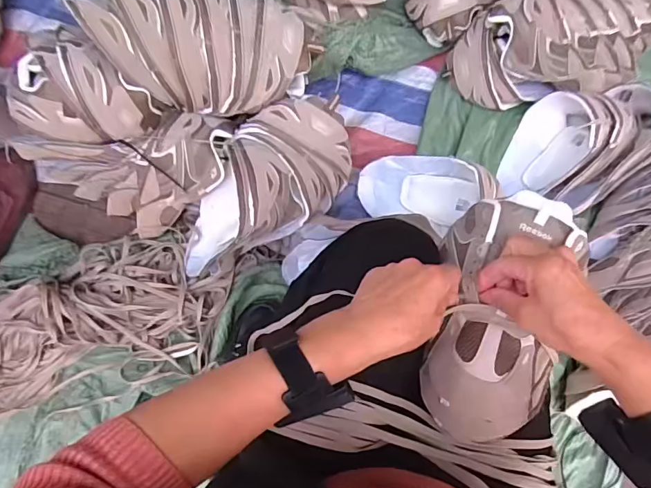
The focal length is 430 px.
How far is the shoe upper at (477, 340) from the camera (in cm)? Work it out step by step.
Edges: (533, 193), (456, 439)
Real size ≈ 25.5 cm
Size in the image = sqrt((533 - 456)^2 + (439 - 193)^2) = 258 px
Distance from the camera = focal length * real size / size in the image = 430 * 25.5 / 258 = 42.5 cm
